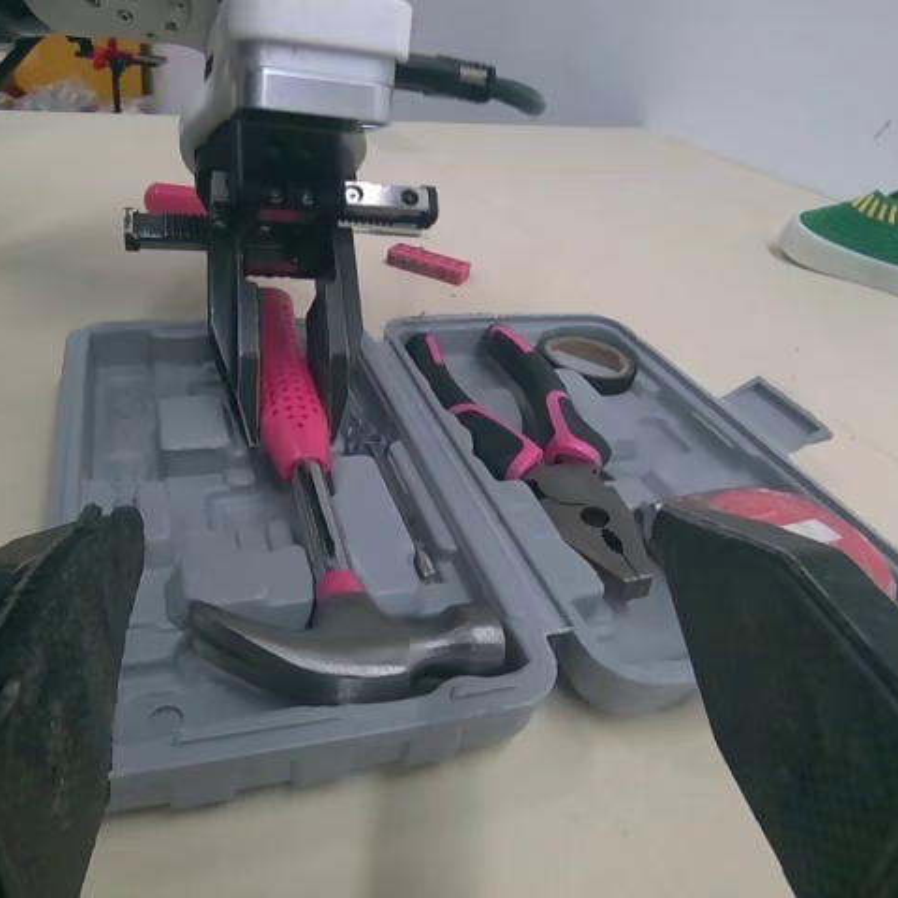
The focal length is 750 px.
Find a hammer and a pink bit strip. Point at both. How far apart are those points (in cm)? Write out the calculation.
Hammer: pixel (311, 648), depth ≈ 17.6 cm
Pink bit strip: pixel (429, 260), depth ≈ 43.4 cm
Difference across the image ≈ 16.7 cm
Depth difference = 43.4 − 17.6 = 25.8 cm
Total distance = √(difference across the image² + depth difference²) = √(16.7² + 25.8²) = 30.7 cm
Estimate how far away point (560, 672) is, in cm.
20.0
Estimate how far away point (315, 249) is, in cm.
25.0
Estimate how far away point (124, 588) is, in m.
0.094
